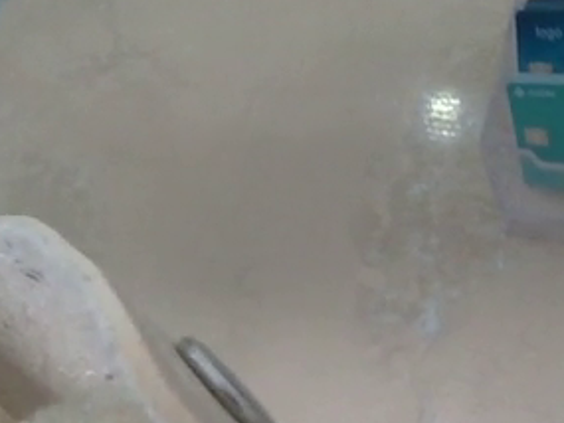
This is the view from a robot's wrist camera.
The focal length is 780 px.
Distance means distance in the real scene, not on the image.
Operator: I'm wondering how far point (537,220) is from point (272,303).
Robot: Around 0.150 meters, point to point.
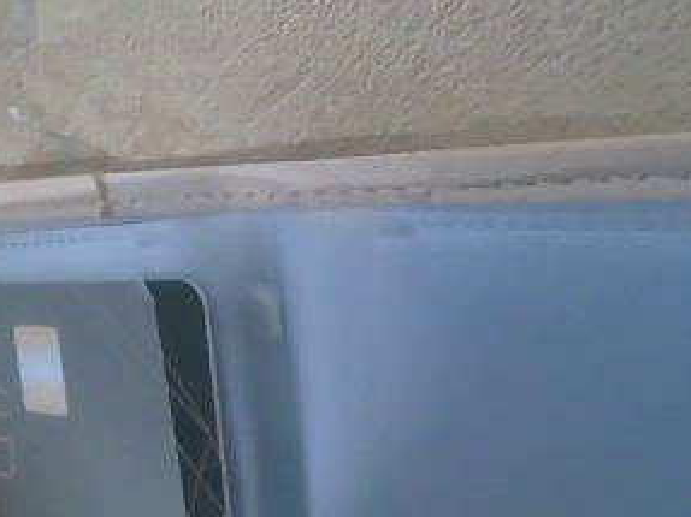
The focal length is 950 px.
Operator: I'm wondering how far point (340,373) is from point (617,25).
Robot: Around 0.039 meters, point to point.
